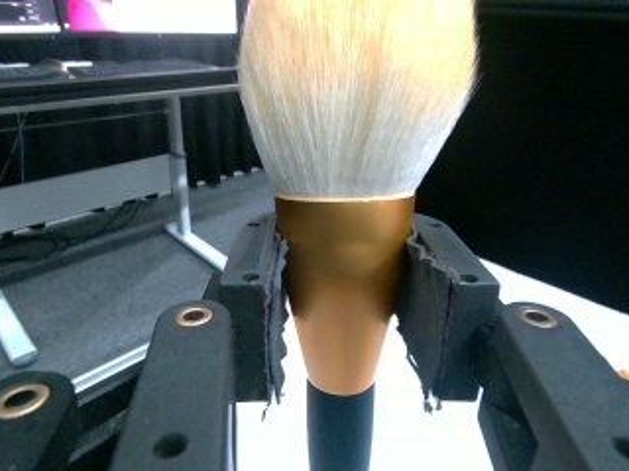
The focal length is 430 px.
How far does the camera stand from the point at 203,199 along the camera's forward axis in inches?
90.05

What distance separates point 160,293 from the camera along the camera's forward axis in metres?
1.540

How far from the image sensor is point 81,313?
1.416 m

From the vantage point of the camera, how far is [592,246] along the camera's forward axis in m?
0.925

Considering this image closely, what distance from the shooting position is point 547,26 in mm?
929

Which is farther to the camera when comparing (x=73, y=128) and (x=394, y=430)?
(x=73, y=128)

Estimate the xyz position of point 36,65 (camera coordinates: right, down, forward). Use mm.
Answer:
(-816, -499, 1206)

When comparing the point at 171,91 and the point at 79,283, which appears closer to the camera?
the point at 171,91

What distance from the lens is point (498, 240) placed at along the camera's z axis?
1086 millimetres

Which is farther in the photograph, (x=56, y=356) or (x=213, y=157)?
(x=213, y=157)

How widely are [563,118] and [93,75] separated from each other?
3.442 ft

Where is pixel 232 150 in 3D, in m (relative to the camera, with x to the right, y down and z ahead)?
(-0.475, -0.496, 2.453)

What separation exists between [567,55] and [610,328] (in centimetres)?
65.1

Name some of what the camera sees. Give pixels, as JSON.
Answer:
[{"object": "big brush", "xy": [352, 187]}]

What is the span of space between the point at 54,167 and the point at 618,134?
70.88 inches

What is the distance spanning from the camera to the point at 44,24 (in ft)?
4.120

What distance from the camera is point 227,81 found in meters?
1.135

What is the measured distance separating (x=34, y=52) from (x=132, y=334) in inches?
38.34
